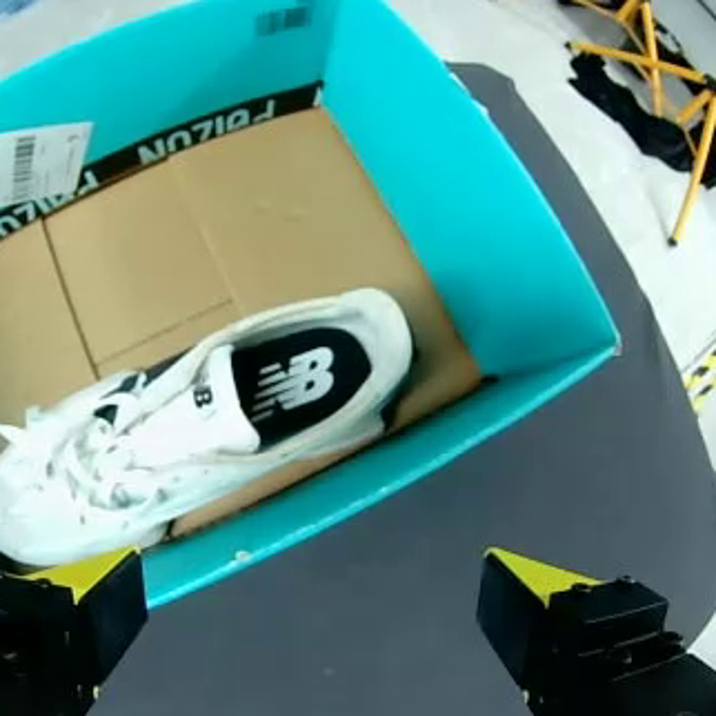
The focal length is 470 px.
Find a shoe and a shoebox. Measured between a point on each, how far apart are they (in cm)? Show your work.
Shoe: pixel (96, 476), depth ≈ 22.7 cm
Shoebox: pixel (303, 156), depth ≈ 34.9 cm
Difference across the image ≈ 25.8 cm
Depth difference = 34.9 - 22.7 = 12.2 cm
Distance = √(difference across the image² + depth difference²) = √(25.8² + 12.2²) = 28.5 cm
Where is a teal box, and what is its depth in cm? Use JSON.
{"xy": [496, 254], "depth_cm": 25.5}
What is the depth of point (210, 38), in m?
0.232
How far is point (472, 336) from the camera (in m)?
0.324
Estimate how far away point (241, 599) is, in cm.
30.9
